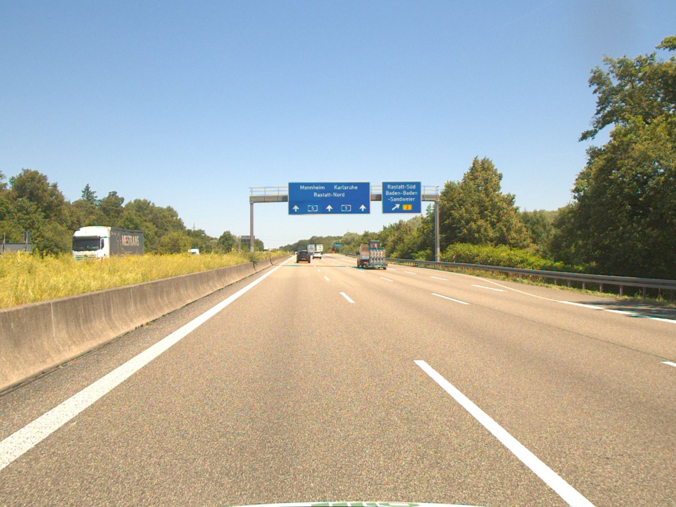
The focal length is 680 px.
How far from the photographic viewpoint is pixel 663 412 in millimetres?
6851

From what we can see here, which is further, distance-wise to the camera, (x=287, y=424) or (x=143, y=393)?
(x=143, y=393)

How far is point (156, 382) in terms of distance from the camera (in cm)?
797

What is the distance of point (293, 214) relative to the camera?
7646 cm

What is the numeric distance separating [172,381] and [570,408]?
4.50m

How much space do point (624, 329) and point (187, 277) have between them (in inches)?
475

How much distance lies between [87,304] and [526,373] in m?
6.59

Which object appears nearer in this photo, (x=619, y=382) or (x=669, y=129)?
(x=619, y=382)

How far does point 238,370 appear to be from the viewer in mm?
8781

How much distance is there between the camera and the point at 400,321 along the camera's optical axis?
15.9 meters

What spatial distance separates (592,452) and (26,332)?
6.40 meters

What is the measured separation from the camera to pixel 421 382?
826cm

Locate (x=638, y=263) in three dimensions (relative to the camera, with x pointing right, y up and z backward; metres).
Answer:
(17.95, -0.54, -40.97)

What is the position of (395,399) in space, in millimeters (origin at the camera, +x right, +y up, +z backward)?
(612, -1477, -7263)

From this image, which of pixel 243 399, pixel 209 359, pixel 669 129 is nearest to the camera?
pixel 243 399

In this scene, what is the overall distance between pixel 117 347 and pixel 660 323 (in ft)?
40.9

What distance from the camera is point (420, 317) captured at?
17.0 m

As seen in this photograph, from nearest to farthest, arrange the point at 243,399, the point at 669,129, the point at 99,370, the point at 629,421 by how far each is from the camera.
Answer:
1. the point at 629,421
2. the point at 243,399
3. the point at 99,370
4. the point at 669,129

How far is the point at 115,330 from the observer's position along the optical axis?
11.6 metres

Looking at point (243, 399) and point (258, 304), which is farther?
point (258, 304)

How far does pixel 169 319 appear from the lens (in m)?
15.4

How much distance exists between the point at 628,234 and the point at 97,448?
34.8m

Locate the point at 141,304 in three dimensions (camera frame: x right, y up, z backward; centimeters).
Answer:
(-406, -101, -1405)
